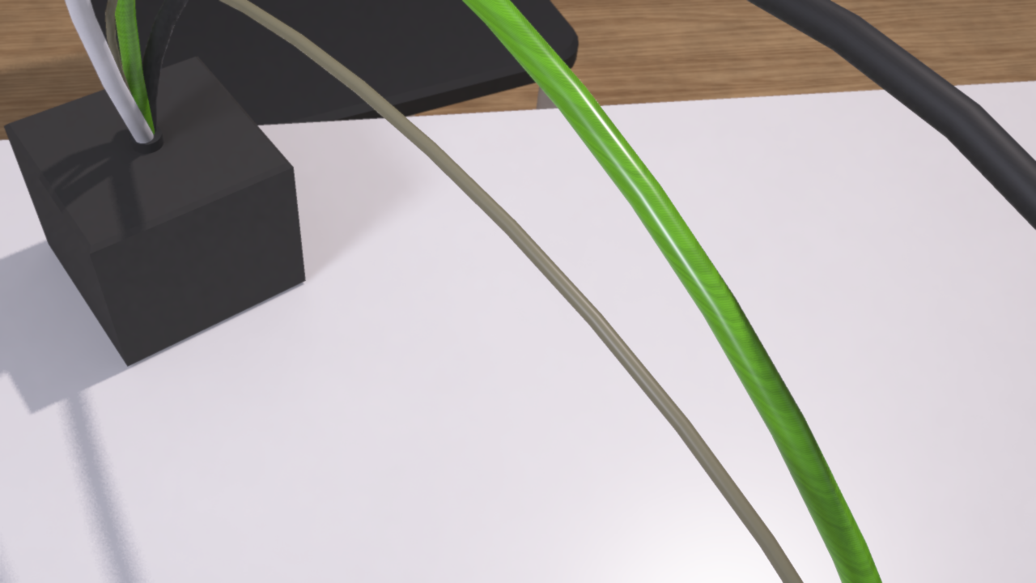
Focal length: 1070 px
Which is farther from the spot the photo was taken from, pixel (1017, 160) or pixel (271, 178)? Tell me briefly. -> Pixel (271, 178) is further away.
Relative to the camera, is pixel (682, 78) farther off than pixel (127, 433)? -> yes
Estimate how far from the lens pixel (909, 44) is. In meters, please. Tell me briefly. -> Roughly 1.878 metres.
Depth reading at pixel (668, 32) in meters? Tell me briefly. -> It's 1.839 metres away.
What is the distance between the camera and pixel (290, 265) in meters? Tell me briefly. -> It's roughly 0.495 metres from the lens.
